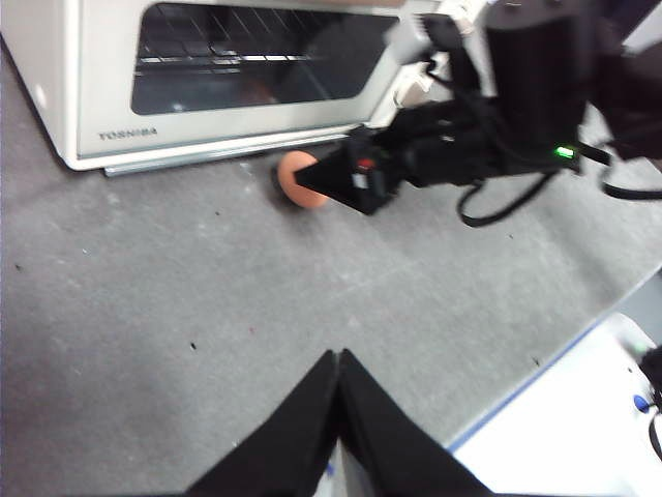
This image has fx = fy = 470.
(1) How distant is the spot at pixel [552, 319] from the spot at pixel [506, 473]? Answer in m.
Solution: 0.192 m
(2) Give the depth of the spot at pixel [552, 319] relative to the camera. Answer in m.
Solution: 0.503 m
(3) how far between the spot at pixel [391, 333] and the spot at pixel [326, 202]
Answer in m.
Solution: 0.146 m
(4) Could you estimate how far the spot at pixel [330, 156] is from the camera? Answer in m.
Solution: 0.378 m
